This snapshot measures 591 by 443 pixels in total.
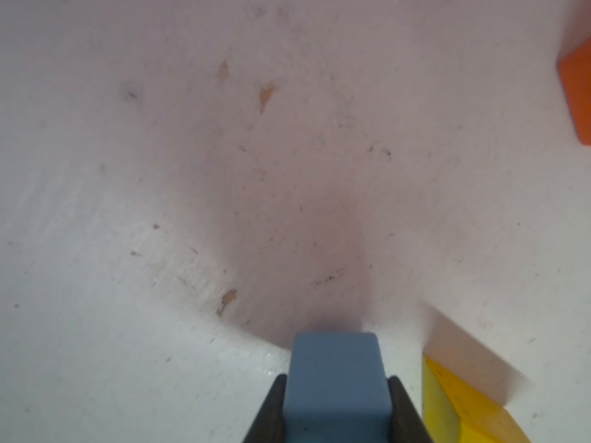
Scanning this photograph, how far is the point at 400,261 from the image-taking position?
100 mm

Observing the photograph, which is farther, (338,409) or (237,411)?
(237,411)

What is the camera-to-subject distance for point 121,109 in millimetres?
85

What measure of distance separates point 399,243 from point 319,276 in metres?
0.03

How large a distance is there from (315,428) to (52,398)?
0.315 ft

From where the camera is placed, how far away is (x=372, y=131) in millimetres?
87

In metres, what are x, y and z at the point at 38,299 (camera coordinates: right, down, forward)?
(-0.078, 0.023, 0.100)

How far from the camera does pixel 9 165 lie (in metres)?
0.09

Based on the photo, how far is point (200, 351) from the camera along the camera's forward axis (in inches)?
4.24

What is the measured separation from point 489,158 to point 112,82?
114 mm

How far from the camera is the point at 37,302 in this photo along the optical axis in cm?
10.0

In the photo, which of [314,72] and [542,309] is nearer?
[314,72]

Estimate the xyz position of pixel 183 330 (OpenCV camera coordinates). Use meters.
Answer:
(-0.038, 0.036, 0.105)

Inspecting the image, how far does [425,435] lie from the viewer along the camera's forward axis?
0.06 meters

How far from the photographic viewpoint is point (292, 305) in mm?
104

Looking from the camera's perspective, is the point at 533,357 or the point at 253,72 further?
the point at 533,357

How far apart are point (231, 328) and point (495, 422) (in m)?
0.10
